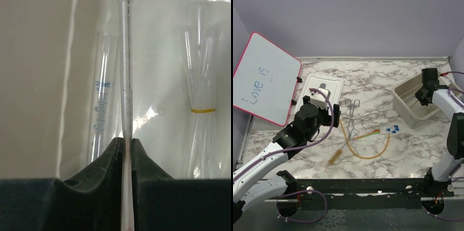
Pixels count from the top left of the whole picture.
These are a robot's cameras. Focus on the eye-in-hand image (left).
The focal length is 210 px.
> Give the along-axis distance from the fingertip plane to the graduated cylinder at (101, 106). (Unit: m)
0.082
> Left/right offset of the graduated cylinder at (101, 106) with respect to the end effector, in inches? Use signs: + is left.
1.3
